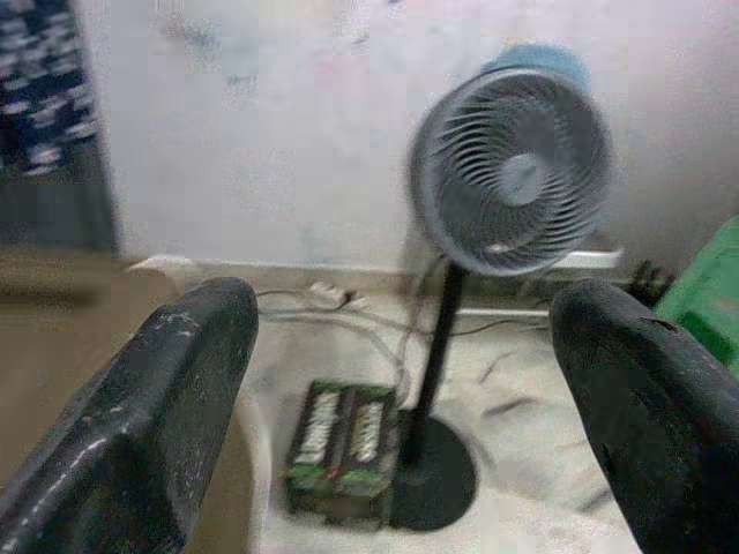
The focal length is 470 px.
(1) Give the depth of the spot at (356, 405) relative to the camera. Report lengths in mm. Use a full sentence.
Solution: The estimated depth of the spot at (356, 405) from the camera is 902 millimetres.
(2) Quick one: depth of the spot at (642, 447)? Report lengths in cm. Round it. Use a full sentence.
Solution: The spot at (642, 447) is at a depth of 7 centimetres.
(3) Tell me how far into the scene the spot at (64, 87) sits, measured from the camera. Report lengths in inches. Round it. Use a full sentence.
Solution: The spot at (64, 87) appears at a camera distance of 34 inches.
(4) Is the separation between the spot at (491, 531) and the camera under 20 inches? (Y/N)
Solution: N.
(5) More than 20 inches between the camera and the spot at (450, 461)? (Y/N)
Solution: Y.
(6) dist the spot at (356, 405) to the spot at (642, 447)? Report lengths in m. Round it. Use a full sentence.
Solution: The actual distance between the spot at (356, 405) and the spot at (642, 447) is close to 0.86 metres.
